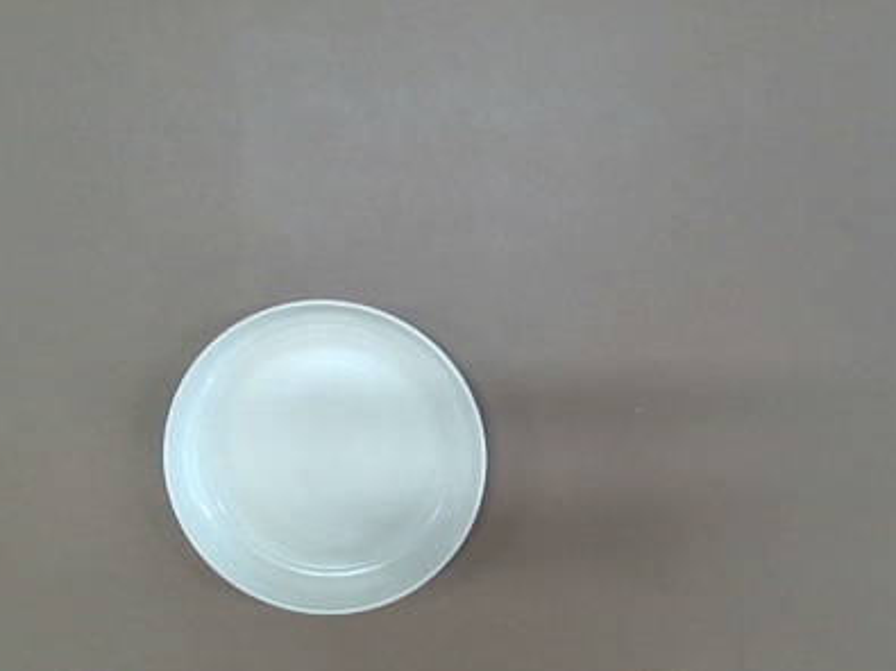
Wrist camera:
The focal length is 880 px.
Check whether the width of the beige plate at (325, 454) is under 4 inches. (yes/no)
no

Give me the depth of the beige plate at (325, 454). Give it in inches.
22.0

